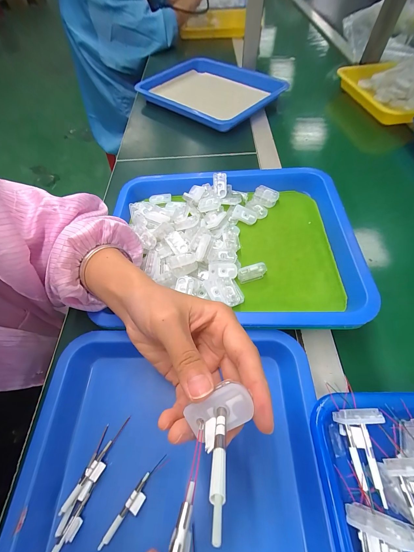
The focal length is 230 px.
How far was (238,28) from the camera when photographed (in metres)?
0.825

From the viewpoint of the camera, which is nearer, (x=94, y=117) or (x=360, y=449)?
(x=360, y=449)

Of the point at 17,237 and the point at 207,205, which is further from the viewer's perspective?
the point at 207,205

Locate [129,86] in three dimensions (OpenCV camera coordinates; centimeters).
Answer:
(-31.2, -76.7, 94.1)

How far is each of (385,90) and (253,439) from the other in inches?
31.31

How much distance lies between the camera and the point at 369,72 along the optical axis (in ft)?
2.098

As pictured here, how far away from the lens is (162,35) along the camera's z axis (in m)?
0.802

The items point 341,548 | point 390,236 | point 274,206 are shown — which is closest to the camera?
point 341,548

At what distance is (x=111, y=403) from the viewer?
0.251m

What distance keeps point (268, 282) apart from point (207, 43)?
1.161m

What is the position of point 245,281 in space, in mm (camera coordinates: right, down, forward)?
(51, 8, 298)

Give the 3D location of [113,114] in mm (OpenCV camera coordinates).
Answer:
(-421, -725, 1040)

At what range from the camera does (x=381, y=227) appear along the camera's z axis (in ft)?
2.522

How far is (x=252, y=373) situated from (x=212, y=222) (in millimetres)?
239

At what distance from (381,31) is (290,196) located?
1.873ft

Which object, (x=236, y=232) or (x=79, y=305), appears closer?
(x=79, y=305)

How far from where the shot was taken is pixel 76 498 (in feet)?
0.650

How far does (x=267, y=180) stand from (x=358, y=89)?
44.1 cm

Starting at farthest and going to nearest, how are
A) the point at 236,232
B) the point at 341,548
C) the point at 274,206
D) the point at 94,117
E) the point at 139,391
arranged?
the point at 94,117 > the point at 274,206 > the point at 236,232 > the point at 139,391 > the point at 341,548

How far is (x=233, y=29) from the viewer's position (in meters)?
0.853

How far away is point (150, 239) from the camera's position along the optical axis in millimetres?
320

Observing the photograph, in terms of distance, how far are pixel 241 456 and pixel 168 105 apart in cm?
70.3

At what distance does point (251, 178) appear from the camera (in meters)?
0.378
